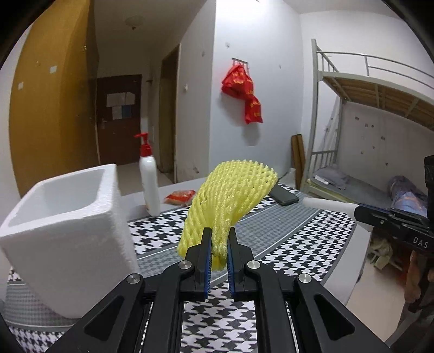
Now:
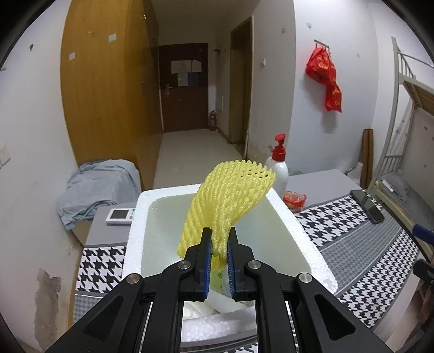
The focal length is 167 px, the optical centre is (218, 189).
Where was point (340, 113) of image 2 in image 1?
[261, 124]
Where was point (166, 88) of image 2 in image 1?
[101, 123]
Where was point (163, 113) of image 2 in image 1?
[99, 148]
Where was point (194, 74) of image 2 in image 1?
[127, 107]
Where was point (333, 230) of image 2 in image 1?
hidden
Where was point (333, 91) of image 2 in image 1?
[251, 103]
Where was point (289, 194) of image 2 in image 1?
[177, 192]
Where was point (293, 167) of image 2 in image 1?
hidden
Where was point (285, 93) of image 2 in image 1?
[203, 113]
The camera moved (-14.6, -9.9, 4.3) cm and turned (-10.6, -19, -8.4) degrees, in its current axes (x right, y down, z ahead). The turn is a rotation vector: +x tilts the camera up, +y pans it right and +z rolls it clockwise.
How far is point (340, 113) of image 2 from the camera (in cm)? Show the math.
Match in image 1: (261, 124)
Lens distortion: too large to triangulate
Depth by eye ≈ 125.3 cm
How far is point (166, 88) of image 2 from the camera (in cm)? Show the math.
Match in image 1: (101, 123)
Lens distortion: too large to triangulate
Depth by eye ≈ 295.9 cm
